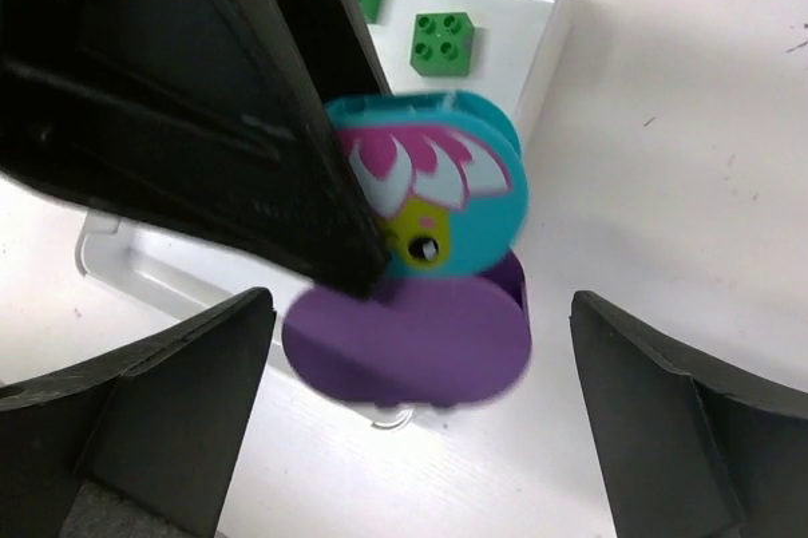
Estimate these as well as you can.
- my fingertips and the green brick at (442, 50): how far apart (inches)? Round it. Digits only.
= 8
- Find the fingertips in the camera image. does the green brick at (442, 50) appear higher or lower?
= higher
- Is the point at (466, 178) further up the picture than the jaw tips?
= yes
